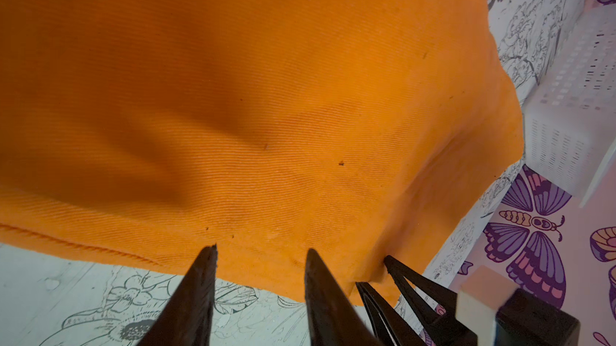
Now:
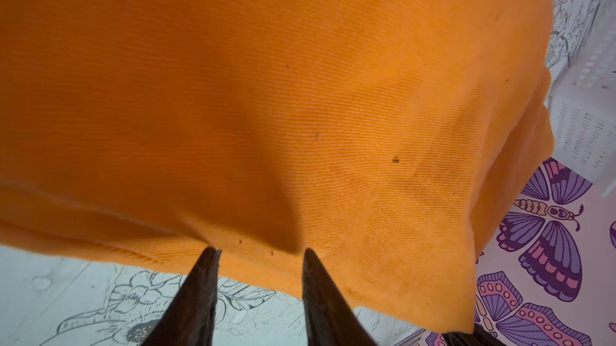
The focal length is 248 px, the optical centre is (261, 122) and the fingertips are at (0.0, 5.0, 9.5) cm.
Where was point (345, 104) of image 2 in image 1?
[294, 122]
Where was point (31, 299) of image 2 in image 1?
[42, 297]
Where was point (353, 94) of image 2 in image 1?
[301, 115]
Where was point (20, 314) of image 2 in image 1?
[32, 310]
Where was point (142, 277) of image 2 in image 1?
[135, 280]
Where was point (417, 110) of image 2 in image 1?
[360, 125]
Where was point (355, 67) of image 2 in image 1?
[301, 96]
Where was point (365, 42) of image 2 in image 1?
[307, 78]
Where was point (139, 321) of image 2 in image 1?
[132, 321]
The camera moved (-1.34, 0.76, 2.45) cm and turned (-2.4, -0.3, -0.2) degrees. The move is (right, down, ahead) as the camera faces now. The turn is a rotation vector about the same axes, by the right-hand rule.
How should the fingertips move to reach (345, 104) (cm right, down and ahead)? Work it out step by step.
Same point in image 1: (294, 122)
Lens distortion: small
Corrected for the turn = (294, 122) rotated by (2.4, 0.3, 0.2) degrees = (295, 112)
Shift in x = 295 − 345 = -50 px
Pixels from centre = 295 − 261 = 34 px
Depth = (focal length × move right − pixels from centre × move ahead) / shift = (248 × (-1.34) − 34 × 2.45) / (-50) = (-332.32 − 83.3) / (-50) = -415.62 / (-50) = 8.3 cm
Right of the camera = (x − centre x) × depth / focal length = (345 − 261) × 8.3 / 248 = 2.8 cm
Down from the camera = (y − centre y) × depth / focal length = (104 − 122) × 8.3 / 248 = -0.6 cm
Offset = (right, down, depth) − fingertips = (2.8, -0.6, 8.3) − (0.0, 5.0, 9.5) = (2.8, -5.6, -1.2) cm
Between the fingers? no
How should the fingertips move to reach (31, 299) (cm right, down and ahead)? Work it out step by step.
Same point in image 1: (42, 297)
Lens distortion: small
Corrected for the turn = (42, 297) rotated by (2.4, 0.3, 0.2) degrees = (50, 280)
Shift in x = 50 − 31 = 19 px
Pixels from centre = 50 − 261 = -211 px
Depth = (focal length × move right − pixels from centre × move ahead) / shift = (248 × (-1.34) − (-211) × 2.45) / 19 = (-332.32 − (-516.95)) / 19 = 184.63 / 19 = 9.7 cm
Right of the camera ≈ -9.0 cm
Down from the camera ≈ 6.5 cm
Offset = (right, down, depth) − fingertips = (-9.0, 6.5, 9.7) − (0.0, 5.0, 9.5) = (-9.0, 1.5, 0.2) cm
Between the fingers? no
